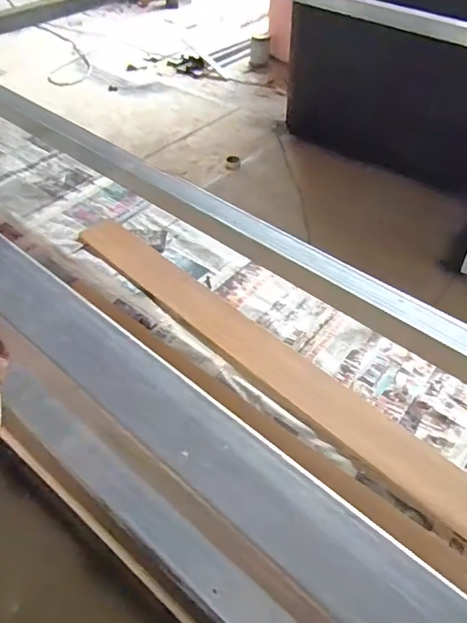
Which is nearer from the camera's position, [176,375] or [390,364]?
[176,375]

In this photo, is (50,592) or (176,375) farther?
(50,592)

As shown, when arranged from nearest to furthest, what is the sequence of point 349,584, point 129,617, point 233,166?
point 349,584 < point 129,617 < point 233,166

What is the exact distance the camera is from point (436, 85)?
1892 millimetres

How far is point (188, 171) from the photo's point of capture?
8.214 feet

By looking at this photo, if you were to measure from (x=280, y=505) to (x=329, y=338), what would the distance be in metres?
0.587

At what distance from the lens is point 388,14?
180.1 cm

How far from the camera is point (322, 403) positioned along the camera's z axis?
0.704 meters

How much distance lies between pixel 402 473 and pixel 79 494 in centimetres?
41.3

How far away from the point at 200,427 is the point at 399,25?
205.0 cm

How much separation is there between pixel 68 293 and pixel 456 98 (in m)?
1.990

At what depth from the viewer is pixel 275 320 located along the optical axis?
83.6 cm

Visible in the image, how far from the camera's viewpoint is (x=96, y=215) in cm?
102.3

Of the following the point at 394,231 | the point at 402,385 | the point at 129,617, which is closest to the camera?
the point at 402,385

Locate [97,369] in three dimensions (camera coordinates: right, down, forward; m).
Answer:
(-0.086, 0.037, 0.307)

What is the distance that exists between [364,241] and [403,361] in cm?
158.0

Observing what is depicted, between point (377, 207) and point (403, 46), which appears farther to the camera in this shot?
point (377, 207)

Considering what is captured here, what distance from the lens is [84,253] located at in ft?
3.092

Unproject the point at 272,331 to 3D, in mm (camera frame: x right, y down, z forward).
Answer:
(68, 34, 824)

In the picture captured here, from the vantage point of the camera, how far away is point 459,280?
1.965m

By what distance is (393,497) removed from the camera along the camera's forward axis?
0.636m

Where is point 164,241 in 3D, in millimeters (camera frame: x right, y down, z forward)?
(-139, -140, 973)

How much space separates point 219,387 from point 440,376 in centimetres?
35.5
